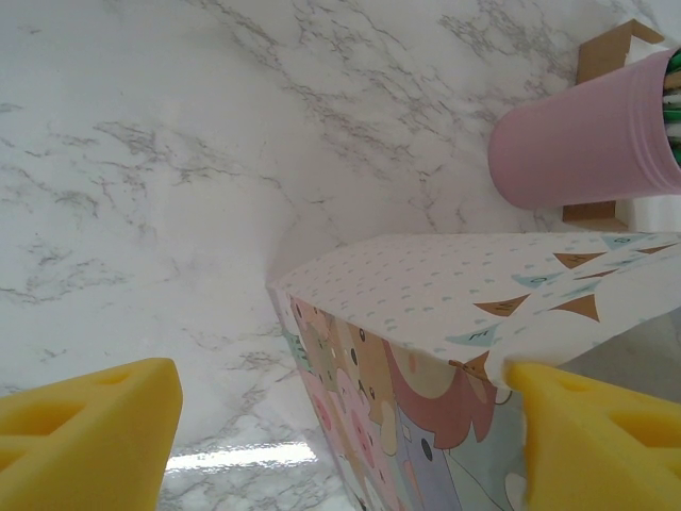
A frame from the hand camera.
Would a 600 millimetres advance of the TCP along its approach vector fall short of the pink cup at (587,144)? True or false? false
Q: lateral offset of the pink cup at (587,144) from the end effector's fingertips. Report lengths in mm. right: 189 millimetres
